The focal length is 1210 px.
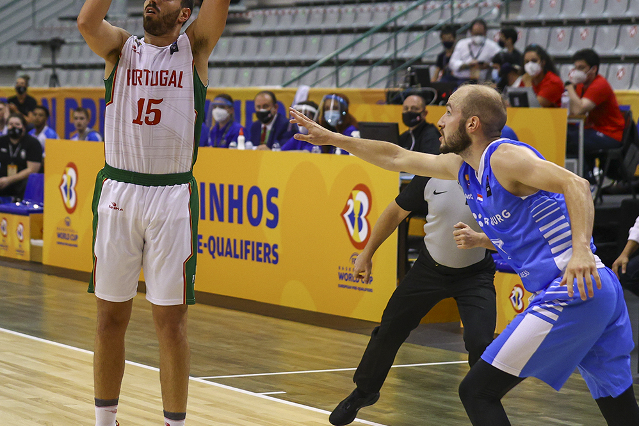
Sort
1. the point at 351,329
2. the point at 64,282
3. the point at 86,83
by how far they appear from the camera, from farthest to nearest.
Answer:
the point at 86,83, the point at 64,282, the point at 351,329

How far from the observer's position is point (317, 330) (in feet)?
30.6

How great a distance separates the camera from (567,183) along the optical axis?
160 inches

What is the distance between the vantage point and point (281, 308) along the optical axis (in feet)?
33.9

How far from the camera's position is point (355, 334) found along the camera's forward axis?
361 inches

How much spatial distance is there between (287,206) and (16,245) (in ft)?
14.1

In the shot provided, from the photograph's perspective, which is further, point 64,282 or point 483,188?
point 64,282

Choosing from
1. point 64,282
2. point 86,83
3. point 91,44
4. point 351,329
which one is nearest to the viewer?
point 91,44

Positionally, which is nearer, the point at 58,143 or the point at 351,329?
the point at 351,329

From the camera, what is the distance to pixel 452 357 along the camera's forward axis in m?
8.36

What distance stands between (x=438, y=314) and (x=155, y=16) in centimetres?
550

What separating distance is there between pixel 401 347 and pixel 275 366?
1288 mm

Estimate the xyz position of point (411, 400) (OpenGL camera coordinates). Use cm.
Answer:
(53, -108, -703)

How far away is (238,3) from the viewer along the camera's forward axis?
81.2 feet

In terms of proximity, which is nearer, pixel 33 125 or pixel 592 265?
pixel 592 265

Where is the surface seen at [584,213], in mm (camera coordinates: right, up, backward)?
(862, -3, -4008)

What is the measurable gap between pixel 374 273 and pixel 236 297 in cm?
174

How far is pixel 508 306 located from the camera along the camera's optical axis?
29.2 ft

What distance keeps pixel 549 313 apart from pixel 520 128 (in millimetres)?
7509

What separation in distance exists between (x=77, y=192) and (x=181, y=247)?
7657mm

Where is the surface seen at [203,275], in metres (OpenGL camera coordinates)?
(-1.08, -0.58, -11.19)

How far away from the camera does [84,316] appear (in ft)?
31.7

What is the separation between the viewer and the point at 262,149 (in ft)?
37.4
